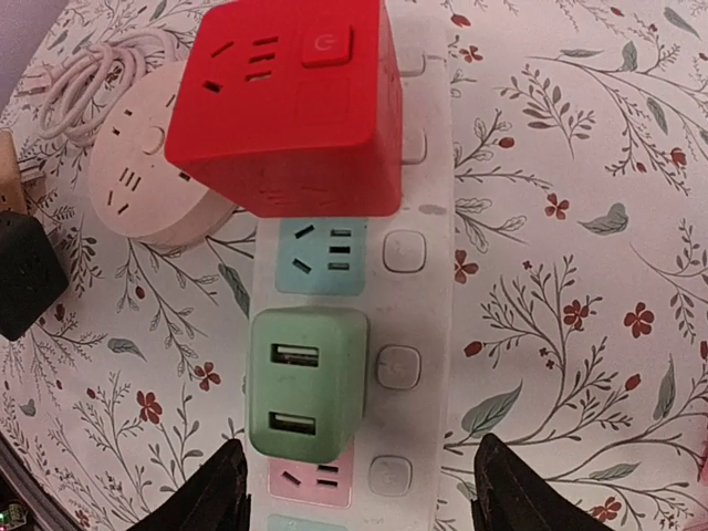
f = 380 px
The red cube adapter seen at <289, 116> sits 3.5 inches from the gripper's fingertips.
The lateral correction needed for the white adapter seen at <148, 201> is to the left.
The TCP, moving up or down in the tool frame to center on the white adapter seen at <148, 201>, needs to go 1.8 inches up.
Along the gripper's pointing direction, the white adapter seen at <148, 201> lies ahead of the fingertips by 3.8 inches.
